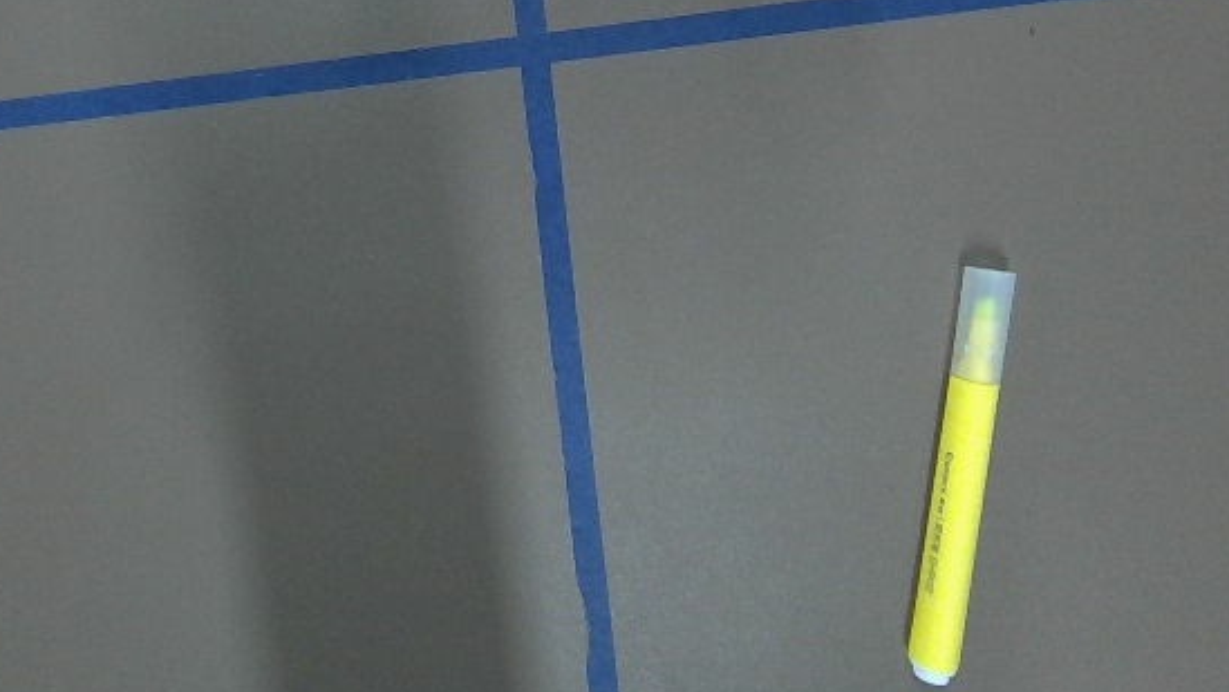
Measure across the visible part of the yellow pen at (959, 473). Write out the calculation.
Physical span ≈ 13.6 cm
Edge pixels: (929, 681), (990, 269)
Span in the image = √((990 - 929)² + (681 - 269)²) = 416 px
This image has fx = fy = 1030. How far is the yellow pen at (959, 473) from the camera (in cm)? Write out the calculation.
Distance = focal length · physical span / span in the image = 1030 · 13.6 / 416 = 33.7 cm
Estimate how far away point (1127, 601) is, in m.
0.339
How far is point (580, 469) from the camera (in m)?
0.349
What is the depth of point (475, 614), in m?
0.355
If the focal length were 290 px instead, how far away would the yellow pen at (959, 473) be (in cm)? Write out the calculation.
Distance = focal length · physical span / span in the image = 290 · 13.6 / 416 = 9.5 cm
